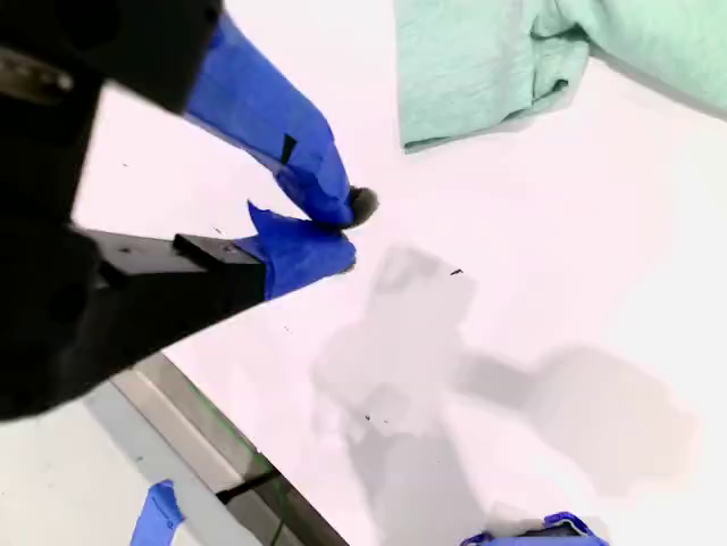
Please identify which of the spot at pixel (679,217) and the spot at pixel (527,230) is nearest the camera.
spot at pixel (679,217)
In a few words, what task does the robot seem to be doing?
Handling or folding cloth
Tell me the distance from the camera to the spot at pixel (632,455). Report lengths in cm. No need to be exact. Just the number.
14
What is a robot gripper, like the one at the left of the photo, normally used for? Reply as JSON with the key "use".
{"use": "grasping and moving objects"}
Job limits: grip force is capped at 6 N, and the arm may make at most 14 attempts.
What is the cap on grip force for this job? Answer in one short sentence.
The grip force is capped at 6 N.
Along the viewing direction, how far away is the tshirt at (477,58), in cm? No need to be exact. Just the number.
16
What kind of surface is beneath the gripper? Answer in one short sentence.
It is a plain, pale white surface with a few small dark specks.
